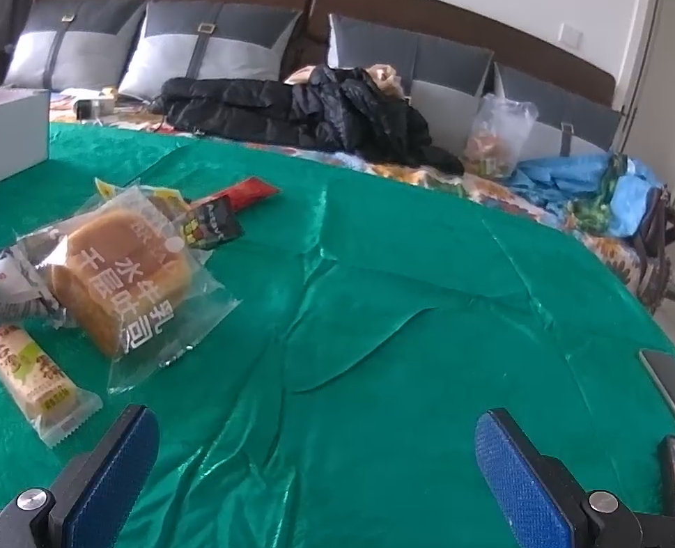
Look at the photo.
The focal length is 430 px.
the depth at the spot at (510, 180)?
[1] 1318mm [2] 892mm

1

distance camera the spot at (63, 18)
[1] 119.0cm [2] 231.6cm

1

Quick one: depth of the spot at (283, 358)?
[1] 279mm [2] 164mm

1

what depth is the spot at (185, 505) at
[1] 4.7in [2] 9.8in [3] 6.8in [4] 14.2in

3

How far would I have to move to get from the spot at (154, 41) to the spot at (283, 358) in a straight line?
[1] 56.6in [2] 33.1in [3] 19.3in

1

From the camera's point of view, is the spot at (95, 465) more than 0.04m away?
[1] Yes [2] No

1

